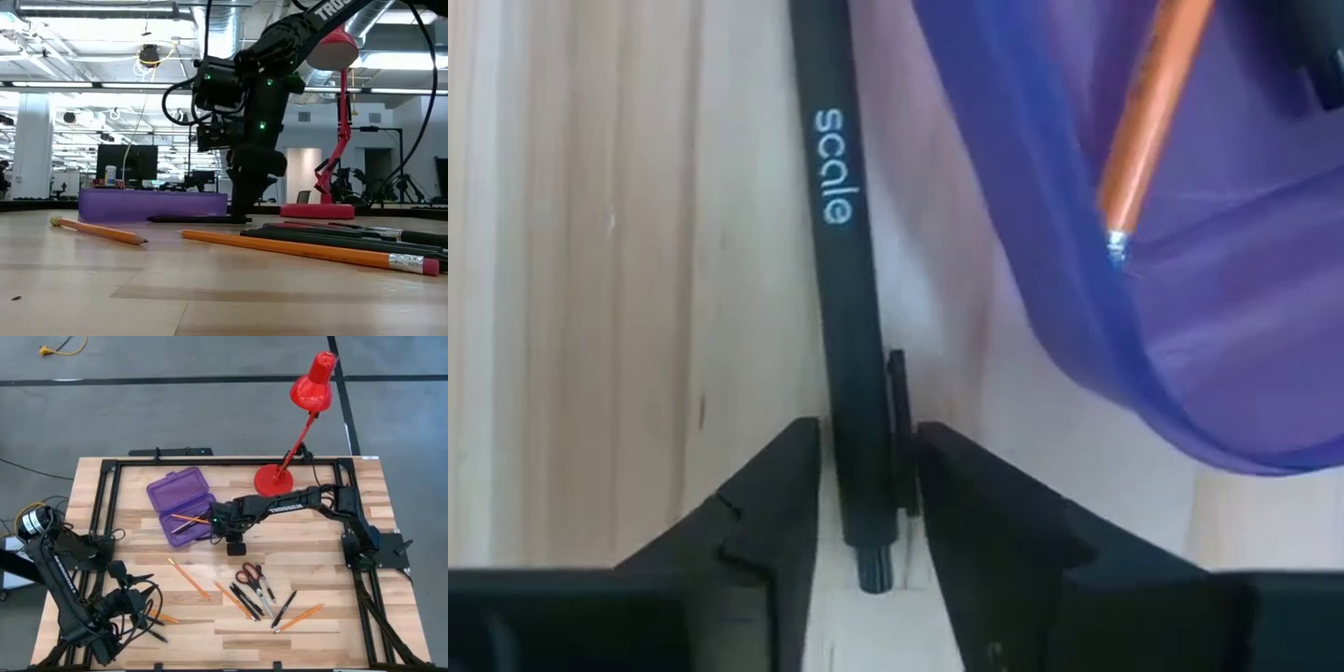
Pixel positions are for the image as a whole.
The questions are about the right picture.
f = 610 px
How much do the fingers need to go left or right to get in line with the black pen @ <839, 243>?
left by 0.6 centimeters
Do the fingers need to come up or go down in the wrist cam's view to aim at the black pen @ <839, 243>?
up
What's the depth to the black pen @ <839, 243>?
9.0 centimeters
